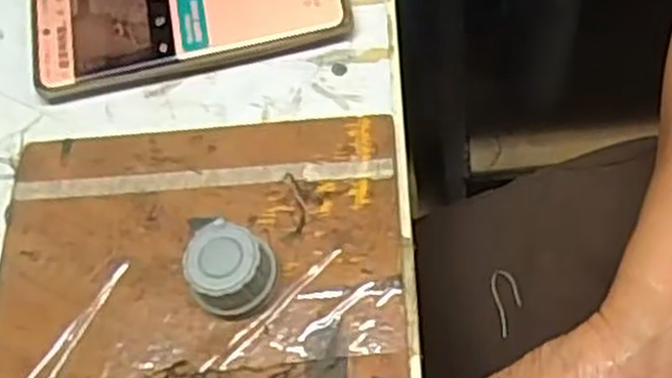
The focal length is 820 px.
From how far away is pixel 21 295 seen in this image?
395mm

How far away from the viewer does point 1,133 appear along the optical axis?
1.465 ft

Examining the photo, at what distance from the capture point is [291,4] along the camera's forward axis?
0.439 metres

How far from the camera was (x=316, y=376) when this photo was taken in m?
0.357

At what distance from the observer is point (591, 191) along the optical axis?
0.424 m

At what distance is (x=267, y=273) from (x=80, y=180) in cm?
10.9

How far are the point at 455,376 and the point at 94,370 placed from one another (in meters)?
0.173

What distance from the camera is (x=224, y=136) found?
0.414 m

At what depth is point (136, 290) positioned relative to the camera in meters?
0.387

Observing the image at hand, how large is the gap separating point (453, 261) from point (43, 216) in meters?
0.203

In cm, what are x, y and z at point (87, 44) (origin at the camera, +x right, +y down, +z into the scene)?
(-12.3, -7.4, 44.5)

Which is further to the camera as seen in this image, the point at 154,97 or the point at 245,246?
the point at 154,97

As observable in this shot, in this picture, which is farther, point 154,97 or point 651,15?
point 651,15

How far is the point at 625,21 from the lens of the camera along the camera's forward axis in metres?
0.910

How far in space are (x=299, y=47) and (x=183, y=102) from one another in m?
0.065

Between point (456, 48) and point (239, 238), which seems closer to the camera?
point (239, 238)

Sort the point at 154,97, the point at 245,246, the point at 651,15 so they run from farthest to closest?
the point at 651,15 → the point at 154,97 → the point at 245,246

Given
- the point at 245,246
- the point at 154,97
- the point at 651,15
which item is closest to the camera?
the point at 245,246

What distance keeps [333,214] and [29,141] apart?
155 mm

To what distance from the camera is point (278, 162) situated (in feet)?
1.320

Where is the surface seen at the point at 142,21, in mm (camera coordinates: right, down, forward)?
(-97, -88, 448)

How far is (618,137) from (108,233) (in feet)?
2.426

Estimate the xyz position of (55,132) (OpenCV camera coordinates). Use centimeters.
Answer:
(-13.5, -2.9, 43.9)
